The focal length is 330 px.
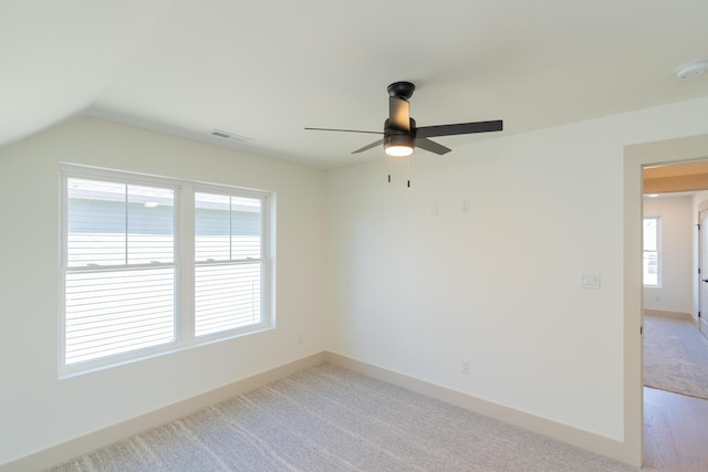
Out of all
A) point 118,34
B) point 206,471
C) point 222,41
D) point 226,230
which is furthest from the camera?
point 226,230

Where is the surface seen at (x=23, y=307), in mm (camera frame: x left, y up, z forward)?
(2298, -500, 2275)

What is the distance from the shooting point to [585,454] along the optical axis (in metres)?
2.49

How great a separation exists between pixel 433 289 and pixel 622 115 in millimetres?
2144

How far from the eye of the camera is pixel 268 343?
151 inches

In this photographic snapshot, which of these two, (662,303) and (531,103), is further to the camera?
(662,303)

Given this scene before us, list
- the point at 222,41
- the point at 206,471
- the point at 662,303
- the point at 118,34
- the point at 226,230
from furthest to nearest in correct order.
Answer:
the point at 662,303
the point at 226,230
the point at 206,471
the point at 222,41
the point at 118,34

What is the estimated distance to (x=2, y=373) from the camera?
2.19m

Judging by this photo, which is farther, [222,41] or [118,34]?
[222,41]

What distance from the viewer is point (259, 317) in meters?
3.89

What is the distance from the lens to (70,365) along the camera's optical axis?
2539 millimetres

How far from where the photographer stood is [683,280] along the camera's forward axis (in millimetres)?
6602

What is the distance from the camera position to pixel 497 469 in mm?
2330

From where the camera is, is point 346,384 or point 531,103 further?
point 346,384

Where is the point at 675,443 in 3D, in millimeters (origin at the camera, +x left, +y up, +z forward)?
(-2569, -1662, 2613)

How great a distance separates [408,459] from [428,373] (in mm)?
1138

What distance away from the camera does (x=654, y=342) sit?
514cm

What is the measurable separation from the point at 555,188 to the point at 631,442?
77.7 inches

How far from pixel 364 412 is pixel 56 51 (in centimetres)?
325

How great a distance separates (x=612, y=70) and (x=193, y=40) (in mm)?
2263

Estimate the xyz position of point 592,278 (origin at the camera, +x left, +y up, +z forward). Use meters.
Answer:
(-1.90, -0.33, 2.60)

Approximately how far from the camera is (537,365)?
2.83 meters

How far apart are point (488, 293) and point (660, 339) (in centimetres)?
439
